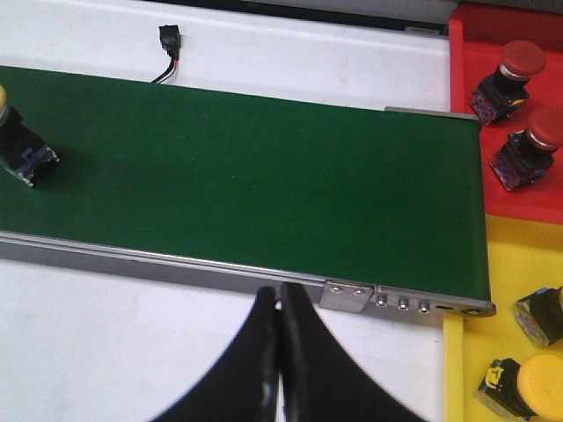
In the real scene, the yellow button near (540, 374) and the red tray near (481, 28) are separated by 36 centimeters, point to point.
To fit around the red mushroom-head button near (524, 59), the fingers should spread 4 centimeters.
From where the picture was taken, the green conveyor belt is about 32 centimeters away.
